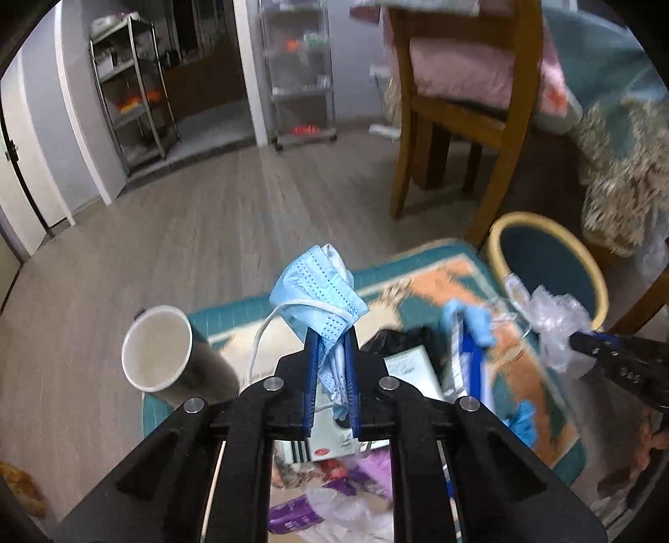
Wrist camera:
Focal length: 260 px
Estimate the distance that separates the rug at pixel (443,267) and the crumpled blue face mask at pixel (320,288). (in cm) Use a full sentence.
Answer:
The real-world distance between the rug at pixel (443,267) and the crumpled blue face mask at pixel (320,288) is approximately 27.8 cm.
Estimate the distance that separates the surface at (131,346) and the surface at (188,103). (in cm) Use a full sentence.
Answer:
The real-world distance between the surface at (131,346) and the surface at (188,103) is approximately 336.1 cm.
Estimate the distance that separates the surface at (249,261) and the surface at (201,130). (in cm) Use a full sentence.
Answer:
The real-world distance between the surface at (249,261) and the surface at (201,130) is approximately 203.5 cm.
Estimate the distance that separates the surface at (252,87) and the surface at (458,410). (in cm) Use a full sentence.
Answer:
The real-world distance between the surface at (252,87) and the surface at (458,410) is approximately 156.4 cm.
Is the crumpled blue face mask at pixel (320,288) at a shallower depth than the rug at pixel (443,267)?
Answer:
Yes
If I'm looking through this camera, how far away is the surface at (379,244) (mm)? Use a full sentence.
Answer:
Along the camera's viewing axis, the surface at (379,244) is 739 mm out.
